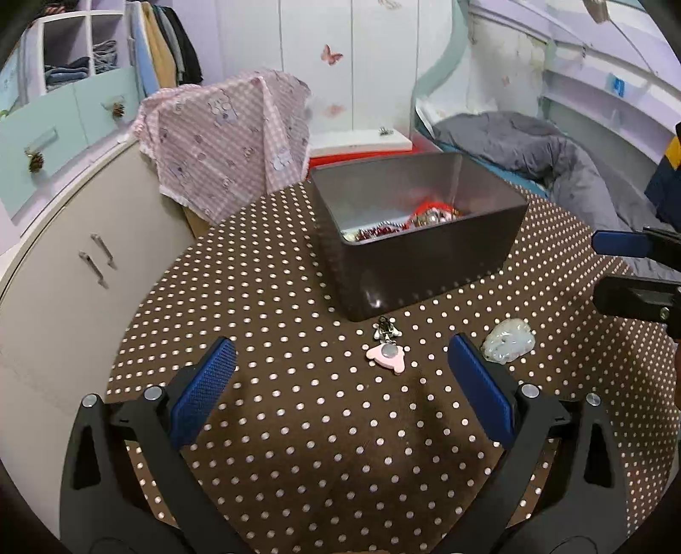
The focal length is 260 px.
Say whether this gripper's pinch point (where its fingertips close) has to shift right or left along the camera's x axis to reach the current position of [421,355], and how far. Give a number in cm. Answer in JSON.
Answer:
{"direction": "right", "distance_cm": 4.9}

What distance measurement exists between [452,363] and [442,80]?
5.717 feet

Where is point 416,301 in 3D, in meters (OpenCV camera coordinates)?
(0.052, 0.027, 0.177)

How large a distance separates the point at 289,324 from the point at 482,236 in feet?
0.457

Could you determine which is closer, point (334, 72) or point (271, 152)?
point (271, 152)

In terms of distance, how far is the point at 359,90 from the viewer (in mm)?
1309

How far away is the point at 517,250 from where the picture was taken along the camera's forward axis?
210 millimetres

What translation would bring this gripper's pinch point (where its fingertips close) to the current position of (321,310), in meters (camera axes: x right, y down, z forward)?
(-0.014, -0.003, 0.048)

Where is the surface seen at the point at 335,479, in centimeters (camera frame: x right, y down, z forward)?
(-0.4, 10.8, 9.9)

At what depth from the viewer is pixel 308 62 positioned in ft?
3.773

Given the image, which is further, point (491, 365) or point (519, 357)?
point (519, 357)

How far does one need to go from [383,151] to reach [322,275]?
1266 millimetres

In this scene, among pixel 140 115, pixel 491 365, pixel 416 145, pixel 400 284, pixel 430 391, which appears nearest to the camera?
pixel 491 365

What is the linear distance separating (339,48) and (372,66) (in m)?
0.217

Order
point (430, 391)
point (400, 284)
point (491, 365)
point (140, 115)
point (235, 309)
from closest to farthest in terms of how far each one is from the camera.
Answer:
point (491, 365)
point (430, 391)
point (400, 284)
point (235, 309)
point (140, 115)

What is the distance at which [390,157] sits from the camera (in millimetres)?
198

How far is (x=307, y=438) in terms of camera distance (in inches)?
4.59

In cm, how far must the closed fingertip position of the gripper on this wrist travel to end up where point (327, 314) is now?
4.6

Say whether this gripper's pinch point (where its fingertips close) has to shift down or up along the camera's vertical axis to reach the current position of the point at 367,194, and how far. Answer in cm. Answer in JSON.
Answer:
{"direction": "up", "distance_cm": 9.3}

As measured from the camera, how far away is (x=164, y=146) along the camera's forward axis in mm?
699

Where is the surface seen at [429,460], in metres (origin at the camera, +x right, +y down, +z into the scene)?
(0.045, 0.102, 0.102)

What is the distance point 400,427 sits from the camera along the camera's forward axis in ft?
0.389

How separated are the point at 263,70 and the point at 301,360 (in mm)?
1453

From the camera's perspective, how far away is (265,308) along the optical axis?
181mm

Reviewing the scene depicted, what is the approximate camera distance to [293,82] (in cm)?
102.5

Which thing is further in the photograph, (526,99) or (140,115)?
(526,99)
